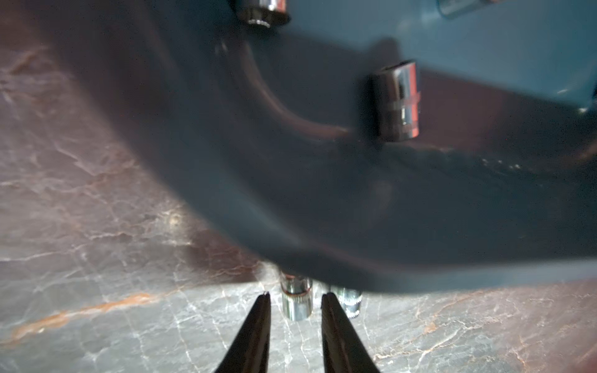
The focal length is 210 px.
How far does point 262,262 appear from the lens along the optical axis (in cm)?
10.4

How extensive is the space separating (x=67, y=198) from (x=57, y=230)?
0.014 m

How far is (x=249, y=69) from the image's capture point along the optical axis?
0.236ft

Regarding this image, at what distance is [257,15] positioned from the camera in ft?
0.199

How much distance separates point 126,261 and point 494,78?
7.14 inches

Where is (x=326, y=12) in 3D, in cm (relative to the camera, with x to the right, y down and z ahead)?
(1.1, -5.6, 7.3)

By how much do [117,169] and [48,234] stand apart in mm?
35

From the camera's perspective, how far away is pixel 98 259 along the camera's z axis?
0.279 ft

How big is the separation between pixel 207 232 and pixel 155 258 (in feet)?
0.079

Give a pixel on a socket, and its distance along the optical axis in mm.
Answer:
[296,305], 100 mm

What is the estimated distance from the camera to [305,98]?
80 mm

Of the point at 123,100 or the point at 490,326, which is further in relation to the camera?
the point at 490,326

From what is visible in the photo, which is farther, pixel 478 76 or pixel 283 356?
pixel 283 356

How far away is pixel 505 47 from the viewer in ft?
0.306

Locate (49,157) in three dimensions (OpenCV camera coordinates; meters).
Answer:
(-0.083, -0.009, 0.071)

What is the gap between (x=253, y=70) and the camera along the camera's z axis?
72 millimetres

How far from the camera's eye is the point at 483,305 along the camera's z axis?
0.167m

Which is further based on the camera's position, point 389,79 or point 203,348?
point 203,348
